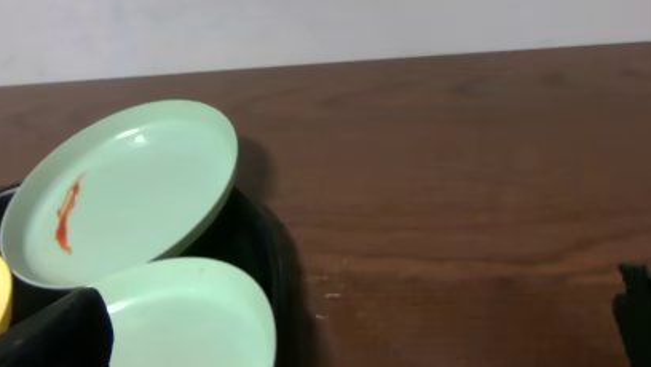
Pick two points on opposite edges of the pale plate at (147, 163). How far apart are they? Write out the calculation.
Real size ≈ 17.8 cm
Edges: (1, 232), (237, 153)
Apparent size = √((237 - 1)² + (232 - 153)²) = 249 px
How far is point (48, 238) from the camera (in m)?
0.38
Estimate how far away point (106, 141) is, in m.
0.44
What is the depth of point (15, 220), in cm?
37.9
